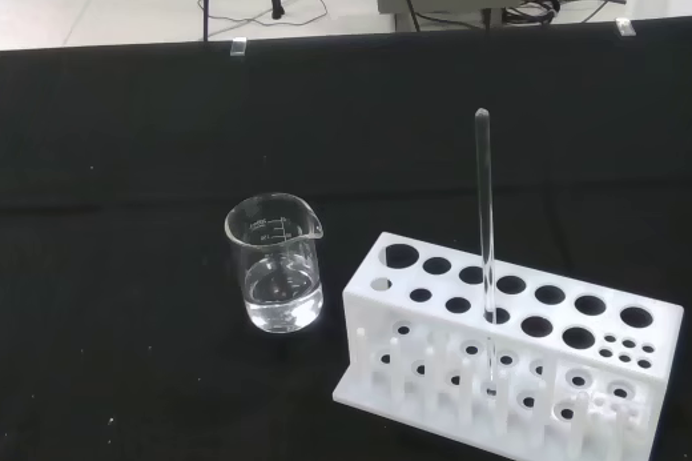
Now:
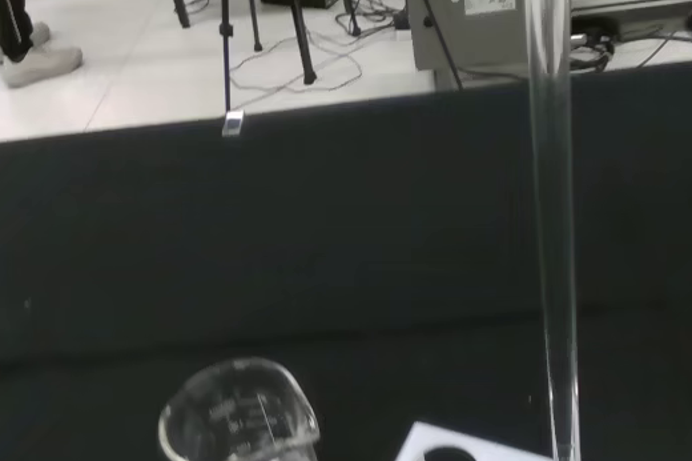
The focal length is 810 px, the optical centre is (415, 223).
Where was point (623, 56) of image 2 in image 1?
[567, 13]
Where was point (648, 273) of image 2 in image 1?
[542, 168]
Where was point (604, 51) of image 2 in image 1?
[551, 7]
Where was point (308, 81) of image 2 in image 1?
[276, 16]
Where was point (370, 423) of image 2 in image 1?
[347, 250]
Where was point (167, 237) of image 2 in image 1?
[194, 127]
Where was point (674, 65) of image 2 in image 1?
[583, 24]
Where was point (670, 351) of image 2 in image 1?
[548, 215]
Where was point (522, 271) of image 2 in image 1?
[456, 163]
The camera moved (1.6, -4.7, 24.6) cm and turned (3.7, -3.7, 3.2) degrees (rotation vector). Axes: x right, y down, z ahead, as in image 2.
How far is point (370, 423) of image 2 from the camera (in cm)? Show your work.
Same point in image 1: (347, 250)
Lens distortion: small
With the camera's turn undone = (347, 250) rotated by (-3.7, 3.7, -3.2) degrees = (402, 305)
Parallax in y = 305 - 423 = -118 px
Pixels from centre = 305 - 223 = 82 px
Depth = (focal length * move down - pixels from centre * move ahead) / parallax = (810 * (-4.7) - 82 * 24.6) / (-118) = (-3807 - 2017.2) / (-118) = -5824.2 / (-118) = 49.4 cm
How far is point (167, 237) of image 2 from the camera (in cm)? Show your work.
Same point in image 1: (194, 127)
Lens distortion: small
With the camera's turn undone = (194, 127) rotated by (-3.7, 3.7, -3.2) degrees = (247, 192)
Parallax in x = 247 - 167 = 80 px
Pixels from centre = 247 - 415 = -168 px
Depth = (focal length * move right - pixels from centre * move ahead) / parallax = (810 * 1.6 - (-168) * 24.6) / 80 = (1296 - (-4132.8)) / 80 = 5428.8 / 80 = 67.9 cm
